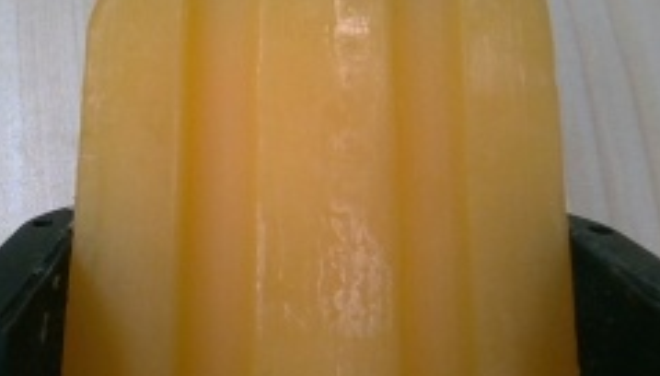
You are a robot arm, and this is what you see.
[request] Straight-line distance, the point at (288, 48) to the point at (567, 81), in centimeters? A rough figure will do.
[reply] 14 centimeters
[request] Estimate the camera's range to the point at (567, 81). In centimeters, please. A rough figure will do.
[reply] 20 centimeters
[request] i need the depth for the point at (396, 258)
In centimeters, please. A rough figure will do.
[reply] 8 centimeters
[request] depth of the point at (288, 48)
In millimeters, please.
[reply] 82 millimeters
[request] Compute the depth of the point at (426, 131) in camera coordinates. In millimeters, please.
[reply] 84 millimeters
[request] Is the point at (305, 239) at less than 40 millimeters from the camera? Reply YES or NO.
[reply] NO
